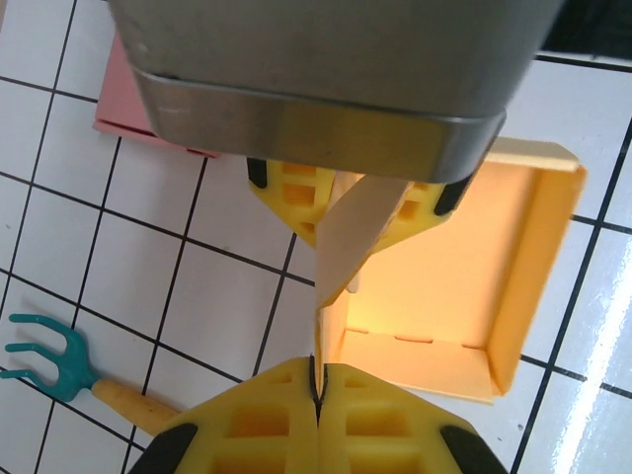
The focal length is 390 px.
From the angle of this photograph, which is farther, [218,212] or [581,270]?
[218,212]

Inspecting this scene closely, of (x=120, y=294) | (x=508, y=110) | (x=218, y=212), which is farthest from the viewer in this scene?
(x=120, y=294)

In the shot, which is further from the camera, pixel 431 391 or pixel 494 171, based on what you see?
pixel 431 391

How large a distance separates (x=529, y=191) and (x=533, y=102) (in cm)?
9.6

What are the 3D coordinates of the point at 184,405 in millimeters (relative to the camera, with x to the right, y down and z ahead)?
(-116, 148, 345)

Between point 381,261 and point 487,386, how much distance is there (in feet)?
0.325

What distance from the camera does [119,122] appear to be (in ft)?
1.056

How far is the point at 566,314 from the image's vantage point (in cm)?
25.5

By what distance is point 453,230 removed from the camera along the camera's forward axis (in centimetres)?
22.8

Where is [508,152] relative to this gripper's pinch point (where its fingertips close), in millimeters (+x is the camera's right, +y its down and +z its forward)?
(84, -73, 78)

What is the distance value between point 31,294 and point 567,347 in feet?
1.598

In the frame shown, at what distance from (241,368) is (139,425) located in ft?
0.334

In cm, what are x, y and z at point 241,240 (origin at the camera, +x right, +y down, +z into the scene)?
(-6.2, 0.1, 33.1)

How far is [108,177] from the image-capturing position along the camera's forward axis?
37.7 cm

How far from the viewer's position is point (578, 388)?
0.828ft

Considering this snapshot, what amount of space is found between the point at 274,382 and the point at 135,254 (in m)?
0.328

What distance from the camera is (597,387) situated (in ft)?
0.817

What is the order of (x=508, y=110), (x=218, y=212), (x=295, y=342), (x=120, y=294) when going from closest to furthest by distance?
(x=508, y=110) → (x=295, y=342) → (x=218, y=212) → (x=120, y=294)

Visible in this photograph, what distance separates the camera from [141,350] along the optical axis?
360 mm

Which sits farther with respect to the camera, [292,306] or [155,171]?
[155,171]

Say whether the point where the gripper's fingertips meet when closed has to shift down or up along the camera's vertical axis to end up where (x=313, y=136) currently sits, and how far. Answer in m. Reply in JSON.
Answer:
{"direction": "up", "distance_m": 0.046}

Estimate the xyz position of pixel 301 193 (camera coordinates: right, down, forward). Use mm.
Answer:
(-4, -15, 131)

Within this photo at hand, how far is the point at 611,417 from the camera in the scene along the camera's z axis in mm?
246

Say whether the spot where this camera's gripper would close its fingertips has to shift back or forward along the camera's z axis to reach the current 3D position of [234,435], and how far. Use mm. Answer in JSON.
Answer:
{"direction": "back", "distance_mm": 24}

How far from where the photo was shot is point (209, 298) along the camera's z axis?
13.37 inches

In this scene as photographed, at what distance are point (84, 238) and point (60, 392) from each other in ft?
0.501

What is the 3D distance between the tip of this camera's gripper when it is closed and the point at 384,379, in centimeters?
15.9
